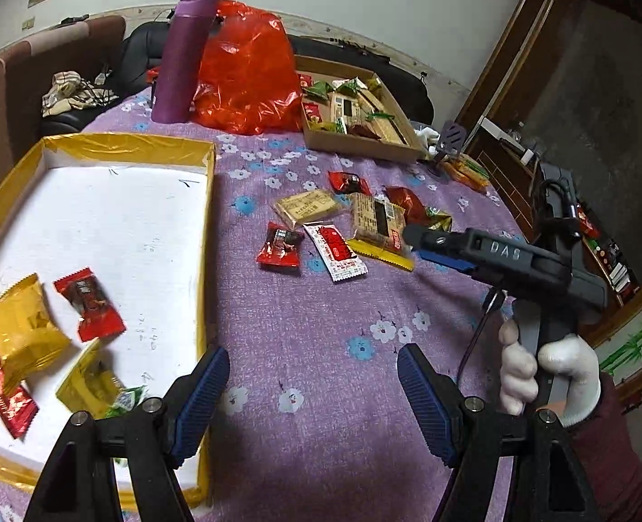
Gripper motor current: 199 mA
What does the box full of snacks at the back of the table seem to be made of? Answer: It seems to be made of cardboard.
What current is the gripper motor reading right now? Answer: 199 mA
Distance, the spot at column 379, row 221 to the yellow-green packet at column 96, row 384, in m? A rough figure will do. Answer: 0.30 metres.
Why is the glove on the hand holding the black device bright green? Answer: The glove isn't green; it's white.
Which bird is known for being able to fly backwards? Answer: The hummingbird
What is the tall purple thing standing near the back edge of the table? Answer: It looks like a purple drink bottle.
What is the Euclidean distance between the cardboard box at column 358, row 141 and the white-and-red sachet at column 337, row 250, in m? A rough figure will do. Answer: 0.22 metres.
